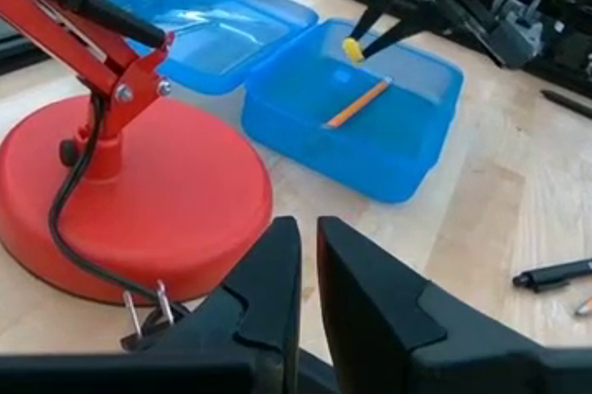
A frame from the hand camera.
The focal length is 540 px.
Query: To put a marker next to the yellow marker at (353, 51) on the side farthest from the black pen at (543, 277), should it go on the right or left of the yellow marker at (353, 51) in the photo?
Result: Left
Query: If this picture were rotated 180 degrees, would the black pen at (543, 277) end up to the right or left of the yellow marker at (353, 51)?
Result: Left
Query: If the image is revealed gradually from the bottom up, which of the black pen at (543, 277) or the yellow marker at (353, 51) appears last?
Result: The yellow marker
